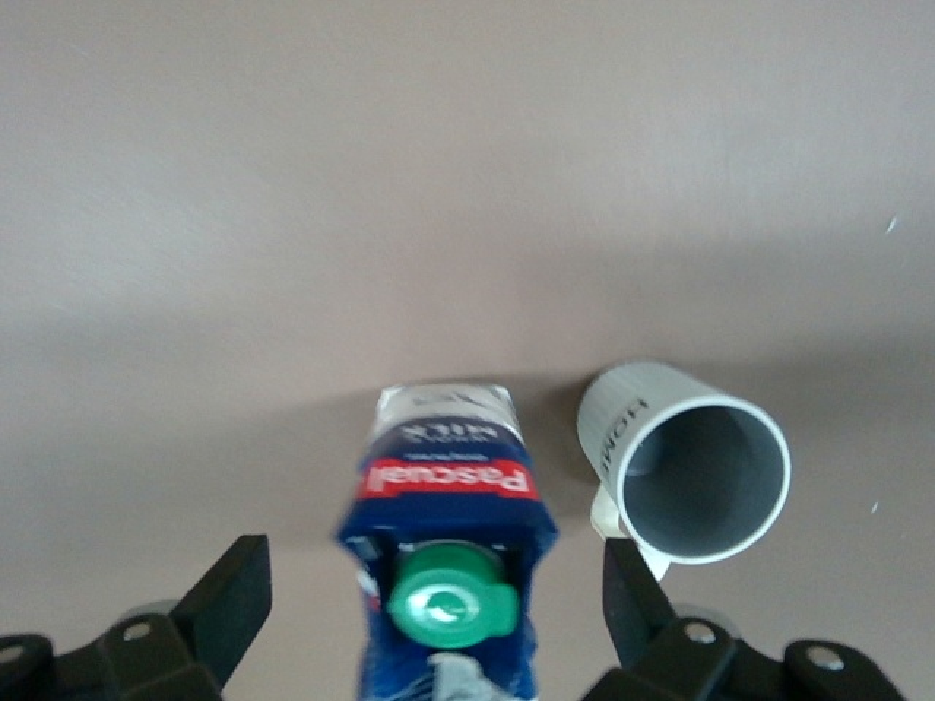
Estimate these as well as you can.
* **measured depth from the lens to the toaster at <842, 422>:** not in frame
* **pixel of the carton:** <446, 562>
